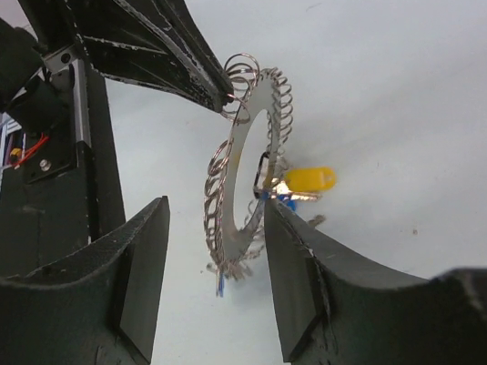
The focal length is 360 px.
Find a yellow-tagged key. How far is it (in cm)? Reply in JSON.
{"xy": [310, 178], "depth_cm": 34.3}
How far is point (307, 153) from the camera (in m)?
0.364
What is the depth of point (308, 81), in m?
0.417
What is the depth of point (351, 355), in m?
0.060
